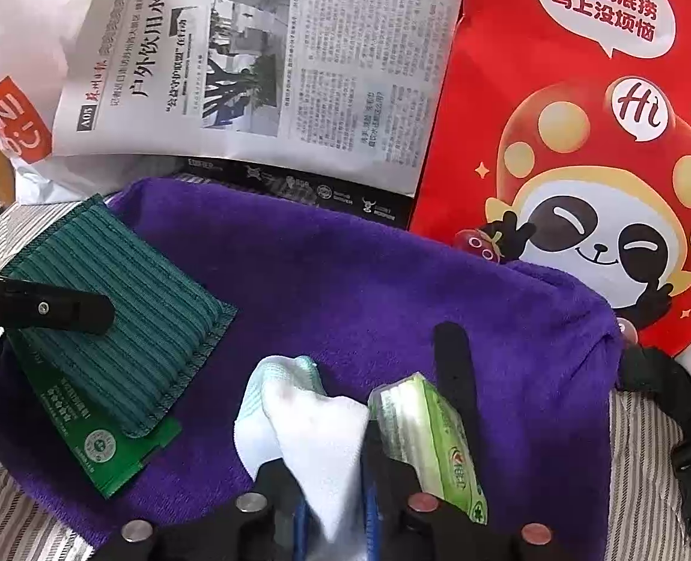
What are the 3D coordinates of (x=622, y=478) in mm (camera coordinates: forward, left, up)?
(153, -172, -111)

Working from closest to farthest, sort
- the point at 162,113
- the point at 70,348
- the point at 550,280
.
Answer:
1. the point at 70,348
2. the point at 550,280
3. the point at 162,113

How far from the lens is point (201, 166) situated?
0.993 ft

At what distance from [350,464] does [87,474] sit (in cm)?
14.2

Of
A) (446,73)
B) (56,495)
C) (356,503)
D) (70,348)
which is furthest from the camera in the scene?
(446,73)

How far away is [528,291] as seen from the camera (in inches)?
7.74

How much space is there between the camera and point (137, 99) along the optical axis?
21.4cm

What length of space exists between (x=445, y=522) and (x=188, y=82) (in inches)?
11.08

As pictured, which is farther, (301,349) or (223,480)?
(301,349)

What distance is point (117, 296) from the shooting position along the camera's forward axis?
170mm

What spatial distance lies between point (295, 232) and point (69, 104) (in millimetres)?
201

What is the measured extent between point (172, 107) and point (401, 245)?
189mm

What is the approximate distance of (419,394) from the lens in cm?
14.6

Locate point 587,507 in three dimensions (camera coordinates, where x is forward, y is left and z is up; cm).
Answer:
(11.7, -11.2, -9.7)

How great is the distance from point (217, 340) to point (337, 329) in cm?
6.7

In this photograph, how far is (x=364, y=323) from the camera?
0.208 meters

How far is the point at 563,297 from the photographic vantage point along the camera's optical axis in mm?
190

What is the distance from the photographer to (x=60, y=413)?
0.451 ft

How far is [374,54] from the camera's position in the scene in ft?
0.589

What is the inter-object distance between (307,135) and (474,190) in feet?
0.353

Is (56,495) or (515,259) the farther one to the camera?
(515,259)

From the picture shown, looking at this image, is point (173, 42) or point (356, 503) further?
point (173, 42)

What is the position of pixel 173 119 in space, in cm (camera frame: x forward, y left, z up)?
(22.9, 12.1, 12.1)
